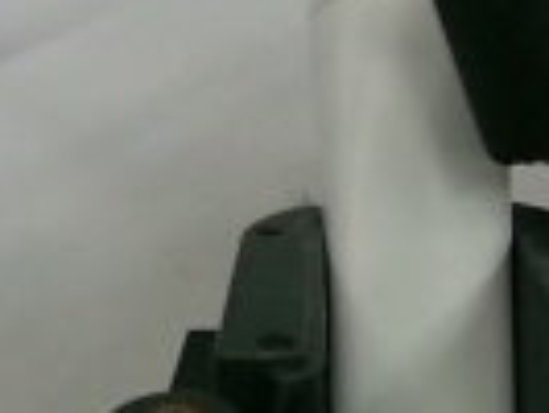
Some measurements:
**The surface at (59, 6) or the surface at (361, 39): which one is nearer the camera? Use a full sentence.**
When the surface at (59, 6) and the surface at (361, 39) are compared by distance to the camera, the closer is the surface at (361, 39).

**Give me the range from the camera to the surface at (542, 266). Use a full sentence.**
In camera coordinates, the surface at (542, 266) has a depth of 80 millimeters.

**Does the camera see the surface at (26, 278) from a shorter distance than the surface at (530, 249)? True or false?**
false

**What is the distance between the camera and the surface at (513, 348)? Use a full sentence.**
Relative to the camera, the surface at (513, 348) sits at a depth of 85 millimeters.

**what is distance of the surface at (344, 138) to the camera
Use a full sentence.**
From the lens, the surface at (344, 138) is about 86 millimeters away.

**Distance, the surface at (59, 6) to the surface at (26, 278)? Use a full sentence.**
A straight line from the surface at (59, 6) to the surface at (26, 278) would be 105 millimeters long.

